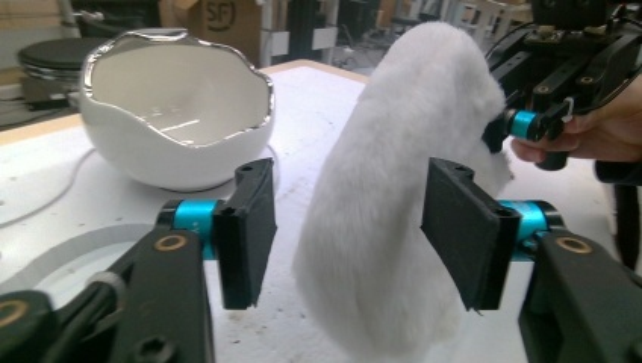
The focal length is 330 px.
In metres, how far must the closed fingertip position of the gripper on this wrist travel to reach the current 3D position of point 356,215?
0.01

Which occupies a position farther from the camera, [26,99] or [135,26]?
[135,26]

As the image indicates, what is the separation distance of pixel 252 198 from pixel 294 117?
0.37 meters

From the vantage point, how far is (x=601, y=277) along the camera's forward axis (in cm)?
6.0

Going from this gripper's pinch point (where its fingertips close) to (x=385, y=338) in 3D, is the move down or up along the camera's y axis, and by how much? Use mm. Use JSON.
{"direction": "down", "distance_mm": 57}

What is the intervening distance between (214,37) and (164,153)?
2538 mm

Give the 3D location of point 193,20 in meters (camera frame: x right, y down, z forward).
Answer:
(-0.934, -1.175, 2.378)

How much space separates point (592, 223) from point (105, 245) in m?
0.42

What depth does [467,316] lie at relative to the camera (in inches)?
8.28

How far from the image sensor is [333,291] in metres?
0.13

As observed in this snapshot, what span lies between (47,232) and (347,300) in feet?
0.67

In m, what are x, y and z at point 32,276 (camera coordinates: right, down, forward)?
(-0.169, 0.055, 0.191)

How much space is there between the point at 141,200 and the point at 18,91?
226.9 cm

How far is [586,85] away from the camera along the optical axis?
18.1cm

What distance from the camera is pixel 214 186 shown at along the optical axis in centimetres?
25.5

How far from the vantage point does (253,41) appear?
2.58 metres

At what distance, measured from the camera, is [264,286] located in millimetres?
211

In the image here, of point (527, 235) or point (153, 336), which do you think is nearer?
point (153, 336)

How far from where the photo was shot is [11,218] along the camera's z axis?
0.711 ft

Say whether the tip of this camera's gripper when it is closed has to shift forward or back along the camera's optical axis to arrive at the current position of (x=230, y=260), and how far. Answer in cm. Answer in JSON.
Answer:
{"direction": "back", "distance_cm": 3.5}

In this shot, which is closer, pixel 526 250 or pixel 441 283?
pixel 526 250

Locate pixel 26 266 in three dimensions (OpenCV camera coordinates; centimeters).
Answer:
(-17.0, 4.9, 18.8)

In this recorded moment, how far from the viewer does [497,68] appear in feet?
0.72

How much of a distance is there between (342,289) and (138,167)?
0.554 feet

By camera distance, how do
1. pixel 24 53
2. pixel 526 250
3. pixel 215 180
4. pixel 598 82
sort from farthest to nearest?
pixel 24 53, pixel 215 180, pixel 598 82, pixel 526 250

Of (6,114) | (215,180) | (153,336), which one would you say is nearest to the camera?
(153,336)

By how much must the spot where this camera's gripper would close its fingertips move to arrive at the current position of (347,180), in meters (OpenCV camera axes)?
(0.001, -0.008, 0.018)
